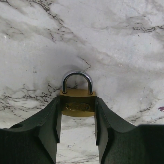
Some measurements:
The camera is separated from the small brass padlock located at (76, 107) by 141 mm.
